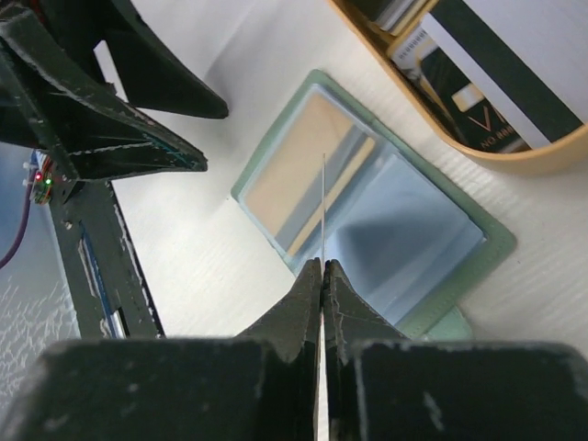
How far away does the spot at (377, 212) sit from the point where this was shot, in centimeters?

20.6 centimeters

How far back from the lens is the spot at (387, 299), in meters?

0.200 meters

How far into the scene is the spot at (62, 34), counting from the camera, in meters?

0.242 meters

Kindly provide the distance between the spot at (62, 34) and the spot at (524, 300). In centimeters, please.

28.5 centimeters

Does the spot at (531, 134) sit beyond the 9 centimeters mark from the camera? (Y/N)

Y

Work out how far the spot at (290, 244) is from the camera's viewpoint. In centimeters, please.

24.1 centimeters

